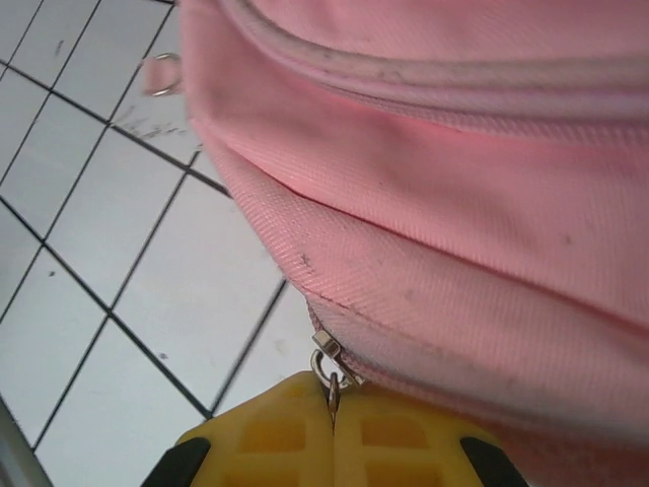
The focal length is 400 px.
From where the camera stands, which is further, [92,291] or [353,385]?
[92,291]

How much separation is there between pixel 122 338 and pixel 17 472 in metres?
0.106

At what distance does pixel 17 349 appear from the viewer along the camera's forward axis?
0.277 meters

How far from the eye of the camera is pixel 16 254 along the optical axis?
30.5 centimetres

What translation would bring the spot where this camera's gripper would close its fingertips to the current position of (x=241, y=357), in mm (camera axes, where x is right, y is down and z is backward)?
(-42, 19, -102)

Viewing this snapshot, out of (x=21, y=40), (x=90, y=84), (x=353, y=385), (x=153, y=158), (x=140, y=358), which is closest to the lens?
(x=353, y=385)

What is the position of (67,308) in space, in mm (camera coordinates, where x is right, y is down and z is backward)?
(-170, 41, -263)

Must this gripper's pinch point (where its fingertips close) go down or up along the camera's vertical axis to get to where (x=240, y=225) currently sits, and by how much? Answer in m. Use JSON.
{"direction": "up", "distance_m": 0.046}

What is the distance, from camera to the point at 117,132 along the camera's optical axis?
28.4 centimetres

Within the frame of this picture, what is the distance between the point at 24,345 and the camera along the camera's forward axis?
0.901 ft

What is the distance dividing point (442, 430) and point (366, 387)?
0.020 m

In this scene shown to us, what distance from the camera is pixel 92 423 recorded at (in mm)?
229

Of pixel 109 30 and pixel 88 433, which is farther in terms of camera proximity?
pixel 109 30

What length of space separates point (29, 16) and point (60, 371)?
357 millimetres

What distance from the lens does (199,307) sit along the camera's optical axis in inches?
8.42

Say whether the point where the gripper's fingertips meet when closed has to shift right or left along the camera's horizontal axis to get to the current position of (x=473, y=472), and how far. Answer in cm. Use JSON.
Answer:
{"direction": "right", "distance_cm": 1.8}

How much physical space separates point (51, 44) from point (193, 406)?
1.170 ft

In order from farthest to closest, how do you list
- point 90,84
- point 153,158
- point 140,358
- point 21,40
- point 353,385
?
point 21,40
point 90,84
point 153,158
point 140,358
point 353,385

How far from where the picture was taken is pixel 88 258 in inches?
10.45

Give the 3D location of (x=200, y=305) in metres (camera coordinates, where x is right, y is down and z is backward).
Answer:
(-0.066, 0.031, -0.214)

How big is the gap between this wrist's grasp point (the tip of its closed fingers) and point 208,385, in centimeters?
12.8

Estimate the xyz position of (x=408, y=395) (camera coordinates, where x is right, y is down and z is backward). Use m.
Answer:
(0.016, 0.028, -0.077)

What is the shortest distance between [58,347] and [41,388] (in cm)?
2.8

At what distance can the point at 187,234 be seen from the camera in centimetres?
23.0

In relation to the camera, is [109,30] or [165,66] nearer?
[165,66]

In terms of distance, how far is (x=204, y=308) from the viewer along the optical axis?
21.2 cm

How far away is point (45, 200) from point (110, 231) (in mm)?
89
